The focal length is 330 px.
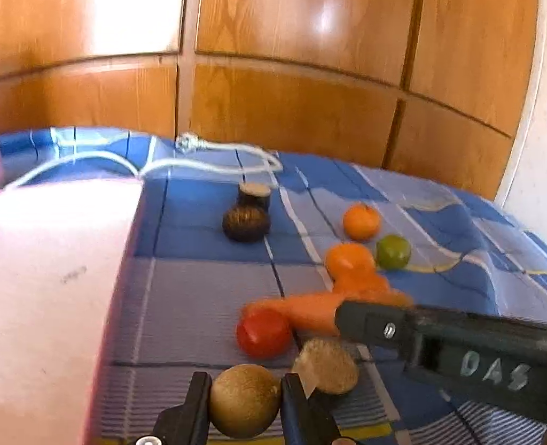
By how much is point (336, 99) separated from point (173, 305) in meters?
0.484

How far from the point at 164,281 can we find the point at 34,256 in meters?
0.115

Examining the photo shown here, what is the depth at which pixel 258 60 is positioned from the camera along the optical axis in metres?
0.497

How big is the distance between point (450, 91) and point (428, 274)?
0.488 m

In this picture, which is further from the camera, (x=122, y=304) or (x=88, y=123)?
(x=88, y=123)

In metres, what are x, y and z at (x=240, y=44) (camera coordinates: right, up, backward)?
(-0.045, 0.293, -0.475)

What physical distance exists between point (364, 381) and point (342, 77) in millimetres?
515

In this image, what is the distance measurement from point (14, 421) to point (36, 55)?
0.541 metres

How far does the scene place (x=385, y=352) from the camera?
18.8 cm

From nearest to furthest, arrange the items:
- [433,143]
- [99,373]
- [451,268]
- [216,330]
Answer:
[99,373], [216,330], [451,268], [433,143]

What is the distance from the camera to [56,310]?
166 millimetres

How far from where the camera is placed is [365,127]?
58.9cm

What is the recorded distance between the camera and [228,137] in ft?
1.783

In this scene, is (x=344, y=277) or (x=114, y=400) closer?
(x=114, y=400)

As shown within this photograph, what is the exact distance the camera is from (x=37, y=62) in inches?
15.34

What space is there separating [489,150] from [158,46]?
2.411 ft

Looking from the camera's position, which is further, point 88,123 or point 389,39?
point 389,39

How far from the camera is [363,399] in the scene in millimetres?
152

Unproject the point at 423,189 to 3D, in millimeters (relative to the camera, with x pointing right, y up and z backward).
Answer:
(273, 71, -557)

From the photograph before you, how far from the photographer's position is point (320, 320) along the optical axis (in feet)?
0.587

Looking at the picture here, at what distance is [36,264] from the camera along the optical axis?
203 millimetres

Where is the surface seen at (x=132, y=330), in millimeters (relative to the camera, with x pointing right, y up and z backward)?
(-82, -60, -169)

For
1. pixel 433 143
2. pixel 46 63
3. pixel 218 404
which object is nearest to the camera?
pixel 218 404
